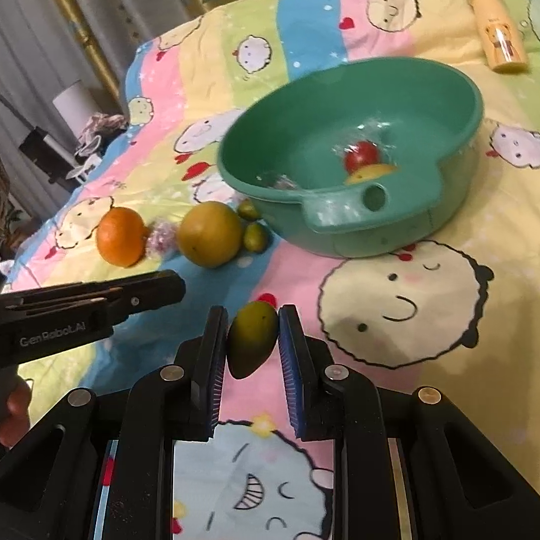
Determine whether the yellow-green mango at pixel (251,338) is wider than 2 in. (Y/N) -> N
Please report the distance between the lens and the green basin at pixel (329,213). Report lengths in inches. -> Approximately 5.5 in
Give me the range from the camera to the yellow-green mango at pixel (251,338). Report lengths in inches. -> Approximately 4.2 in
